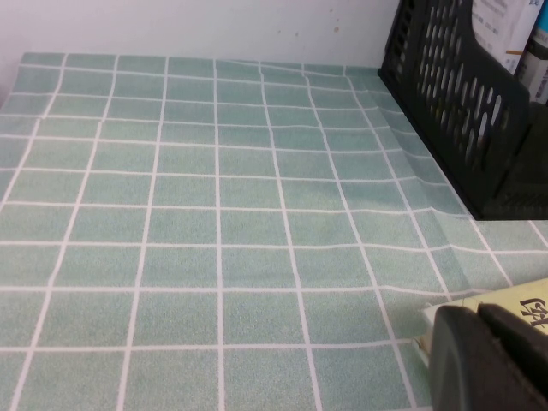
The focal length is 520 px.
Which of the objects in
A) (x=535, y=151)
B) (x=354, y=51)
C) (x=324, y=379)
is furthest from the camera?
(x=354, y=51)

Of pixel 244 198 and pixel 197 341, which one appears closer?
pixel 197 341

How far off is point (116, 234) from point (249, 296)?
9.9 cm

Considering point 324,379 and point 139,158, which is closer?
point 324,379

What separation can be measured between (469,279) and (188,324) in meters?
0.18

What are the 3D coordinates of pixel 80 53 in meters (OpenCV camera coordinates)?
(-0.197, -0.159, 0.531)

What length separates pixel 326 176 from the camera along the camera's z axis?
1.366ft

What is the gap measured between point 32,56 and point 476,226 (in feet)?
1.44

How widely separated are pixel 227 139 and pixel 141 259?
6.12 inches

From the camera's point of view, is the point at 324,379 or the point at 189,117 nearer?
the point at 324,379

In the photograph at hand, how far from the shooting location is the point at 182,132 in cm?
44.2

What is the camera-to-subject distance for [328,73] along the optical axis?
22.47 inches

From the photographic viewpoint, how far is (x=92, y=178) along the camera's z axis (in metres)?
0.38

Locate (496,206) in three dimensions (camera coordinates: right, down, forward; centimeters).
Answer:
(16.4, -0.3, 39.0)

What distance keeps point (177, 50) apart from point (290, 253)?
0.997 feet

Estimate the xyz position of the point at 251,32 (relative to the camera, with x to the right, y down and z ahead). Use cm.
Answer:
(-2.6, -18.6, 54.6)

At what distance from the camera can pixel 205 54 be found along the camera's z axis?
553mm

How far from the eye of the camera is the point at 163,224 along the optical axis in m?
0.35

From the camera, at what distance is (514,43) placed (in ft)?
1.21

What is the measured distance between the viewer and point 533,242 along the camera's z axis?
38.3cm

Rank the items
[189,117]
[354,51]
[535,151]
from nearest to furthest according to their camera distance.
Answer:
[535,151]
[189,117]
[354,51]

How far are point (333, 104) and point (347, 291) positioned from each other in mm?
247

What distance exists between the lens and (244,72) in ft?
1.78
